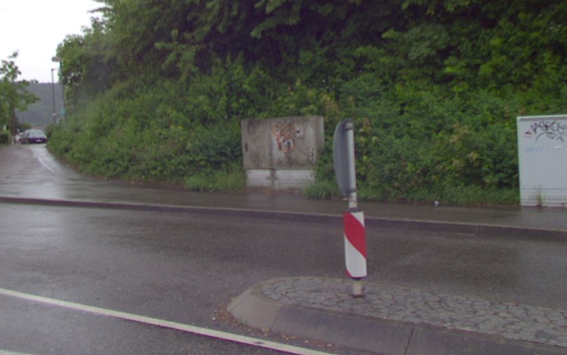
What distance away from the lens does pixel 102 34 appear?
28112 millimetres

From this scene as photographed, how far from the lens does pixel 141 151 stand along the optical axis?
17376 mm

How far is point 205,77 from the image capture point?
19.9m

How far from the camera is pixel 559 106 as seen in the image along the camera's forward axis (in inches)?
557

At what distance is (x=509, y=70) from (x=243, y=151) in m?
6.10

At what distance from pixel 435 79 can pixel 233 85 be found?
4751 mm

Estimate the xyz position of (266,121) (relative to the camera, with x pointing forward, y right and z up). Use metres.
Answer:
(15.10, -0.41, 1.20)

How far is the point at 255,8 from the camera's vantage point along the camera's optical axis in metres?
17.8

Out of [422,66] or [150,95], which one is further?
[150,95]

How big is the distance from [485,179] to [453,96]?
9.37 ft

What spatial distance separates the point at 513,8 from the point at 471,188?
15.2 ft

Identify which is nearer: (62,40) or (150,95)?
(150,95)

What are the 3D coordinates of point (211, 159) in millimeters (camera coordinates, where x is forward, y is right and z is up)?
(15776, -1713, 393)

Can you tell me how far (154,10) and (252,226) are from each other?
9.35 meters

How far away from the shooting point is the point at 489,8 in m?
15.5

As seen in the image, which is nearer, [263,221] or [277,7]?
[263,221]

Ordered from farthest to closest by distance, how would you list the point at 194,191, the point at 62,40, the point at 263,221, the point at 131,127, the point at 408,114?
1. the point at 62,40
2. the point at 131,127
3. the point at 194,191
4. the point at 408,114
5. the point at 263,221

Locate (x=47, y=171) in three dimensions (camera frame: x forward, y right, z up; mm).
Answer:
(21157, -7634, 165)

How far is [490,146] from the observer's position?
42.7 ft

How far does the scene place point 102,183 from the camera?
60.3 ft

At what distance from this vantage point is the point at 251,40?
59.7ft

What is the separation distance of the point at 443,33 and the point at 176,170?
22.2 feet

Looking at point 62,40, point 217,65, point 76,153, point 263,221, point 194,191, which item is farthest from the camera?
point 62,40
